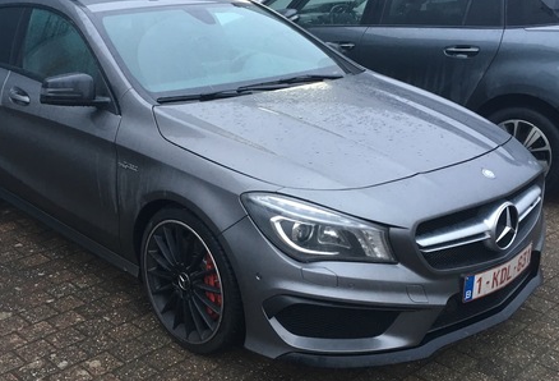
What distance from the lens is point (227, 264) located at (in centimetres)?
281

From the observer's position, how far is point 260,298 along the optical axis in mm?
2714

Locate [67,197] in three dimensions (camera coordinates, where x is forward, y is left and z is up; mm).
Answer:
(3689, 1155, -39)

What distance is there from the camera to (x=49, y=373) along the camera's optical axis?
9.81ft

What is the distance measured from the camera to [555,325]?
11.2ft

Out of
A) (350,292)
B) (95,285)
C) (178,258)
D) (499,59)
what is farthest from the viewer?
(499,59)

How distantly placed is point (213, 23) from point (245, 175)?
4.93 ft

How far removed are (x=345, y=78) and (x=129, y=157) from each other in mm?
1428

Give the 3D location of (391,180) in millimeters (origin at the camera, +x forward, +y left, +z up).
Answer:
(2816, -450, 39)

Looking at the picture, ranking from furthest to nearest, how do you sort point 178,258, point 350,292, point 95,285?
point 95,285 > point 178,258 > point 350,292

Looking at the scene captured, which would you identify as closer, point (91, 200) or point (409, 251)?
point (409, 251)

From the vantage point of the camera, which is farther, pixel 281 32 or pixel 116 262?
pixel 281 32

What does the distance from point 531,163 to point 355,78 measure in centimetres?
113

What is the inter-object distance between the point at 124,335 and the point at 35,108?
1430 mm

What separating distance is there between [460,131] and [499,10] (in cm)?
206

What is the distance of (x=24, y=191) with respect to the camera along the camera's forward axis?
4077 millimetres

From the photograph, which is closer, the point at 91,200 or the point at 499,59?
the point at 91,200

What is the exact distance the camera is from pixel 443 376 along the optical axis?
302 cm

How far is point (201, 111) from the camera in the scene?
3.25 meters

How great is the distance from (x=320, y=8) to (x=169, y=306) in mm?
3607

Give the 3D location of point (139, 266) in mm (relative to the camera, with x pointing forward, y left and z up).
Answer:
(3358, 686, -373)

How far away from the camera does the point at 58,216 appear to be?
12.6 feet

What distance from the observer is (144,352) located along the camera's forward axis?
315 cm
